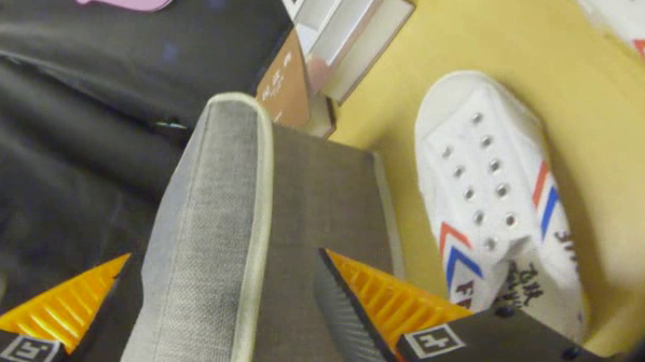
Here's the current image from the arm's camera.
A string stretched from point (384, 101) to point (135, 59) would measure 86.4 centimetres.
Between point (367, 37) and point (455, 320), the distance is 39.6 centimetres.
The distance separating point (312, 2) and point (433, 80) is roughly 18.1 centimetres.
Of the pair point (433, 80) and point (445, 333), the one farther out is point (433, 80).
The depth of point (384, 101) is 39.4 centimetres.
